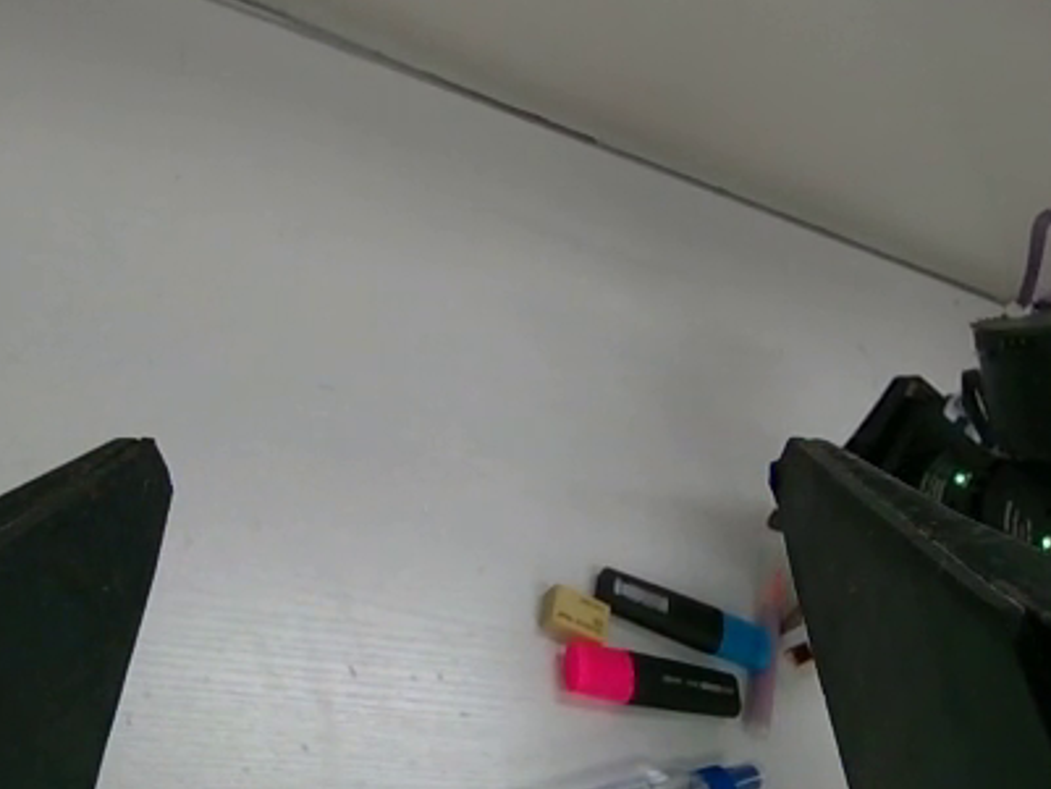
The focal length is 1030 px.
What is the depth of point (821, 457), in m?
0.133
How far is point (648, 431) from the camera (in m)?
0.634
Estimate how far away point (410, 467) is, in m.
0.533
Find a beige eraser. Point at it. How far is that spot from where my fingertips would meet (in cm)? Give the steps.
Where the fingertips would meet: at (469, 459), depth ≈ 14.9 cm
Beige eraser: at (570, 614), depth ≈ 51.8 cm
Ahead = object depth − fingertip depth = 51.8 − 14.9 = 36.9 cm
Right of the fingertips ≈ 3.6 cm
Down from the fingertips ≈ 11.8 cm
Total distance = √(ahead² + right² + down²) = √(36.9² + 3.6² + 11.8²) = 38.9 cm
